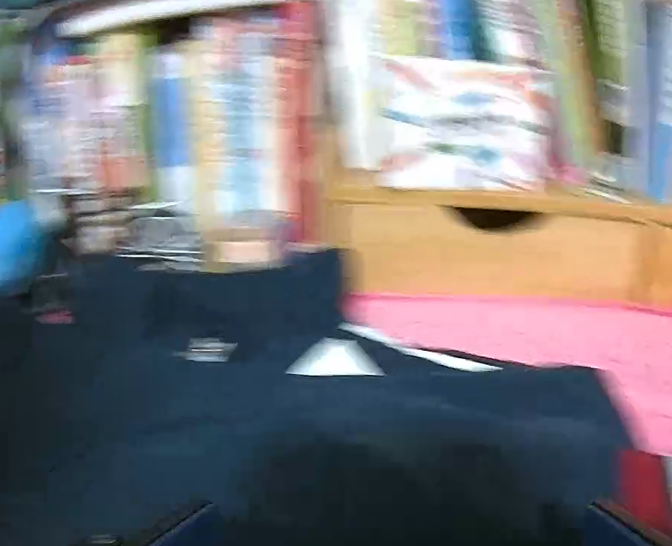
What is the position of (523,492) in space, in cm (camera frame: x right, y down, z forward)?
(7.4, 8.6, 20.3)

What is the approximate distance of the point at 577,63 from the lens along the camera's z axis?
0.399 metres

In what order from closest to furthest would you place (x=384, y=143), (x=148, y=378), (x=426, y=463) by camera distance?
1. (x=426, y=463)
2. (x=148, y=378)
3. (x=384, y=143)

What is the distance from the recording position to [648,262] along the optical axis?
1.235 ft

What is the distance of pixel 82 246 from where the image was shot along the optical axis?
426 millimetres

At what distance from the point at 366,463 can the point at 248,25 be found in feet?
1.021

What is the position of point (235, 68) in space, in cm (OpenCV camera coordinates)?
(-7.6, -15.1, 39.1)

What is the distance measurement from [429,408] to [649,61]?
0.327 metres

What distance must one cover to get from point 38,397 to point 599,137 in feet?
1.440

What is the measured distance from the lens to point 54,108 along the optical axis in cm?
39.1

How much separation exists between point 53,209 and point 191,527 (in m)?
0.385

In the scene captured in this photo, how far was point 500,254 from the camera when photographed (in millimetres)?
384

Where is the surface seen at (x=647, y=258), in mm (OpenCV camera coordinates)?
(230, -18, 376)

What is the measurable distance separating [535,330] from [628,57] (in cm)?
23.5

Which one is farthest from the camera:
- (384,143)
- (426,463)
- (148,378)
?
(384,143)

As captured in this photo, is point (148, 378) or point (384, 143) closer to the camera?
point (148, 378)

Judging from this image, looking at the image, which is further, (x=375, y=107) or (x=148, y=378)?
(x=375, y=107)

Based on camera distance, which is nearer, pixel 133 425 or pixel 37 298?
pixel 133 425

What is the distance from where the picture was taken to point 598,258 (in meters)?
0.380

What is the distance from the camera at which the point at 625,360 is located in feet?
1.115

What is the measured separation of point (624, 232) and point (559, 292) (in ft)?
0.221

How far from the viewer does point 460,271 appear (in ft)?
1.272

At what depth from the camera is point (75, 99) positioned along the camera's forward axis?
1.288 feet
